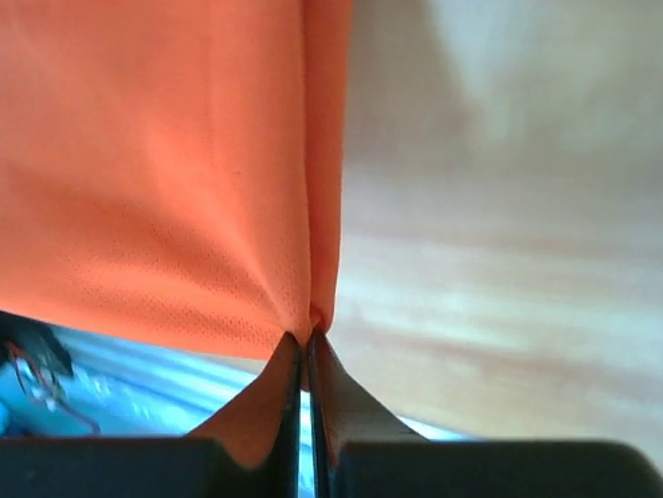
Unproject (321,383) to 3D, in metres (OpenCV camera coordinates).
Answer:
(-0.002, 0.025, 0.098)

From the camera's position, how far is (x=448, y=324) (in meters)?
0.22

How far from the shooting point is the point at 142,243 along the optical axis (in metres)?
0.18

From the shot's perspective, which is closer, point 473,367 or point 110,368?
point 473,367

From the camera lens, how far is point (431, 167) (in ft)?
0.56

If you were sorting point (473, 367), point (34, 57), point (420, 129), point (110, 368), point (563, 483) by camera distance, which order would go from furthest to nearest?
point (110, 368)
point (473, 367)
point (34, 57)
point (420, 129)
point (563, 483)

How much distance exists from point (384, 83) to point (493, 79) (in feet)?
0.11

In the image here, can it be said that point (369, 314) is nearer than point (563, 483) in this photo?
No

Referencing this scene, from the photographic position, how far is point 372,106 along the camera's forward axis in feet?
0.55

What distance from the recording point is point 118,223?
0.19m

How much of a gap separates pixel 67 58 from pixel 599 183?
0.18 m

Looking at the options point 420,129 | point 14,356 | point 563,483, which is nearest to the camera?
point 563,483

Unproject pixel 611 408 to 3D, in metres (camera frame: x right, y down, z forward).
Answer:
(0.110, 0.063, 0.205)

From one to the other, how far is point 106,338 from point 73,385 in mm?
158

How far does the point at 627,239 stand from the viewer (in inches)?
6.19

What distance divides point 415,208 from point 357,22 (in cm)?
6.5

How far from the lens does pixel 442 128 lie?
161 mm

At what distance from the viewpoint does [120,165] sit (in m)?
0.18

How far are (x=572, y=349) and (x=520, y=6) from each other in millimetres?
124

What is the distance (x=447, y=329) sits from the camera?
21.8cm

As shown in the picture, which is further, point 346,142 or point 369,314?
point 369,314

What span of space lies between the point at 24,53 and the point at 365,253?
0.15 meters

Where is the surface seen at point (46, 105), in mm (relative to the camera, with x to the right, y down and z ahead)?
(-109, -55, 195)
